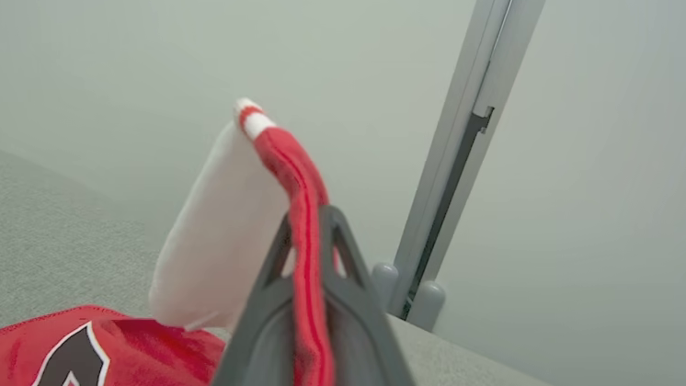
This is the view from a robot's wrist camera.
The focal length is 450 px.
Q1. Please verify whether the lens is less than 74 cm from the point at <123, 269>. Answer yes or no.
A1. yes

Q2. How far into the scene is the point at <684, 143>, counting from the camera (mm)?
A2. 478 mm or so.

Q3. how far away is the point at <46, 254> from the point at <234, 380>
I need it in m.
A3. It's about 0.348 m.

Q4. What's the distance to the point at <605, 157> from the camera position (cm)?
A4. The depth is 50.9 cm.

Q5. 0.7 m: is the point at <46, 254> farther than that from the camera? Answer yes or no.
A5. no

